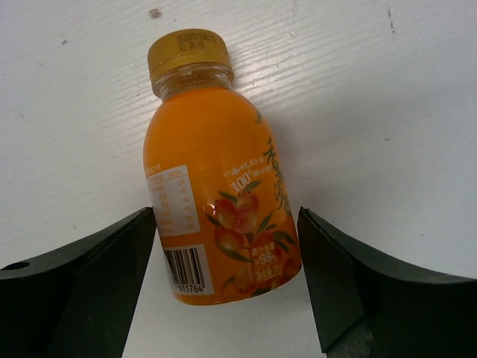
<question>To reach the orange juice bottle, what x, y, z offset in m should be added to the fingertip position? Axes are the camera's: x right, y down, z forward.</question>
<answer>[0.002, -0.001, -0.041]</answer>
